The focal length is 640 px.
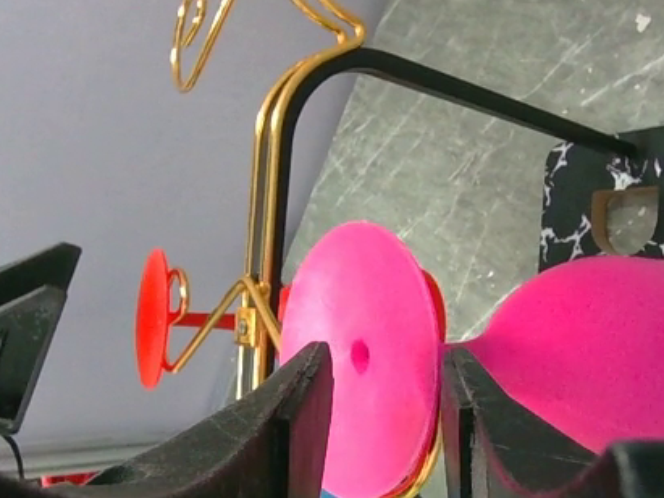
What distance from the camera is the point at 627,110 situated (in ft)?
1.42

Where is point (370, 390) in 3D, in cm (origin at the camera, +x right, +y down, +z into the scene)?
(1.0, 3.7, 16.5)

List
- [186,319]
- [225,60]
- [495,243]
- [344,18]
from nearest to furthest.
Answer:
[344,18], [186,319], [495,243], [225,60]

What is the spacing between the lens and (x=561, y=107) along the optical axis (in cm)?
48.2

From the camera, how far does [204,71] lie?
2.292 ft

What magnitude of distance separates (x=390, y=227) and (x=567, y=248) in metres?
0.24

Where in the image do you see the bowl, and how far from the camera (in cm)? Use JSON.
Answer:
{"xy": [626, 354], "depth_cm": 19.9}

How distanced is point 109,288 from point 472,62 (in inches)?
19.67

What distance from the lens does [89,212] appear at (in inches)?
28.85

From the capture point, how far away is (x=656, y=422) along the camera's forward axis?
199 mm

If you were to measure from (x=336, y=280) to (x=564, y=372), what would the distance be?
0.08 meters

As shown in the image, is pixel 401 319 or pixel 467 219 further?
pixel 467 219

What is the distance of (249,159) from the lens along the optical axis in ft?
2.54

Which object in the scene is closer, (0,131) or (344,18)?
(344,18)

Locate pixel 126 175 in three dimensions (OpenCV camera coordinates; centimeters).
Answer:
(-22.1, -7.9, 72.6)

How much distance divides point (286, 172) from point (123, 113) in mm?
483

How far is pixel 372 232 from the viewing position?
0.582 feet

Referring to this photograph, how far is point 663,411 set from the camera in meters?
0.20
